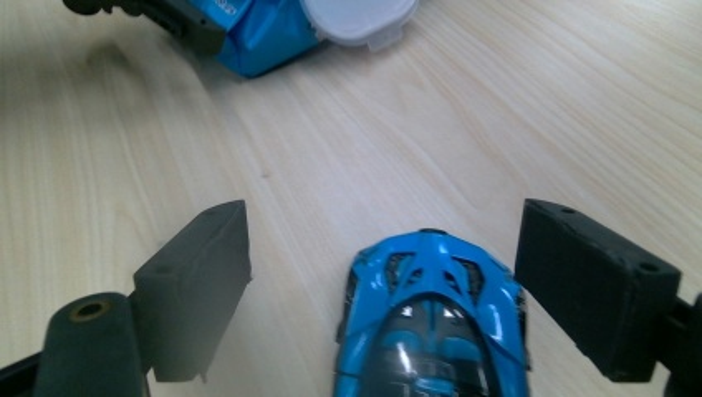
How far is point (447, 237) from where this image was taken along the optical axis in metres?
0.15

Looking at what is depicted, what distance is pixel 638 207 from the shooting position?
168 millimetres

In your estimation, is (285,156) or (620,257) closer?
(620,257)

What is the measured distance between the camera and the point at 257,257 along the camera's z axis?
0.567 ft

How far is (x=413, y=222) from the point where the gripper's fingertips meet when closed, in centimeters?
6.6

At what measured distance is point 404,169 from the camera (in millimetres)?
192

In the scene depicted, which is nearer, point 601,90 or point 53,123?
point 601,90

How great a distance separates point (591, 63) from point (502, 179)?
0.358 ft

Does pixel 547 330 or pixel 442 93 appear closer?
pixel 547 330

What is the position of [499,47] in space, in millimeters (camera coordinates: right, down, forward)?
(98, -99, 236)

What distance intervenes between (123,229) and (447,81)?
0.20 metres

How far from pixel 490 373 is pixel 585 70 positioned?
0.648 ft

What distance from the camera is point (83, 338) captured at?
0.05 metres

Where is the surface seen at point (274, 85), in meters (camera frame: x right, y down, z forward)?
(-0.050, -0.074, 0.236)

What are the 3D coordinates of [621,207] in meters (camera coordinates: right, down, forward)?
(0.128, 0.005, 0.169)

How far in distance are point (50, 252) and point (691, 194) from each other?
0.32 m

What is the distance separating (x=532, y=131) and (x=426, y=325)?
0.435 ft

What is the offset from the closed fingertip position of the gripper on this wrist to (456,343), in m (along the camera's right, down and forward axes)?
(0.025, 0.040, 0.003)

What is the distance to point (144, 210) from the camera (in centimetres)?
19.4

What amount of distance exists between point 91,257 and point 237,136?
3.89 inches

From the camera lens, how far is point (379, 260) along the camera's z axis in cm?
14.1

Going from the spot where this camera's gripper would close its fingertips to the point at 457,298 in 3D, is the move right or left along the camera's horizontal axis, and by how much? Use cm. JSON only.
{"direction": "right", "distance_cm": 2.9}

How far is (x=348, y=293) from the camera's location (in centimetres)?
13.8

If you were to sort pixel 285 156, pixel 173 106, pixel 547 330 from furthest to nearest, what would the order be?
pixel 173 106, pixel 285 156, pixel 547 330

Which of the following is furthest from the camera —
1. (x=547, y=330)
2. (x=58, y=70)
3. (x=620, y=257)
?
(x=58, y=70)

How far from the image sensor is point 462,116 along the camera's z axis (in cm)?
20.7

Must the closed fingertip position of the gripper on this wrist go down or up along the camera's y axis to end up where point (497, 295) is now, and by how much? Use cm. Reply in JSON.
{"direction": "down", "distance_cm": 2.8}
